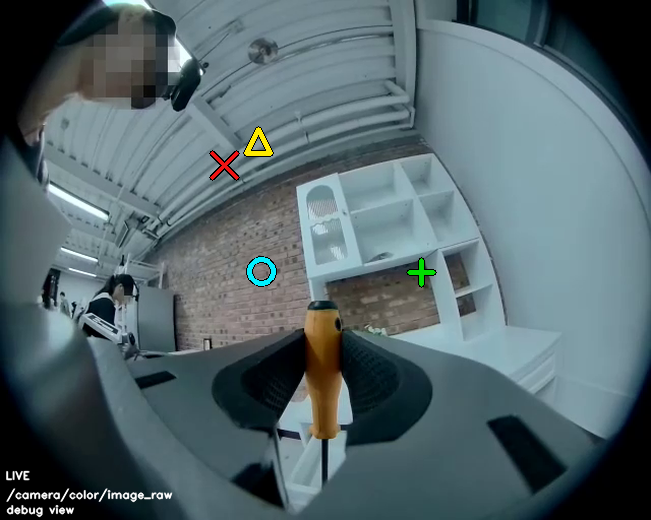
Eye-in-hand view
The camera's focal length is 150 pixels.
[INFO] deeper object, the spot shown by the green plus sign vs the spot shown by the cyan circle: spot shown by the cyan circle
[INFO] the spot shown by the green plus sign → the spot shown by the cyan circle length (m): 1.267
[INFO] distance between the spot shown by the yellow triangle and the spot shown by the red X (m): 0.433
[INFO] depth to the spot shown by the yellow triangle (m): 1.129
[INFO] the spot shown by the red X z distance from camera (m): 1.235
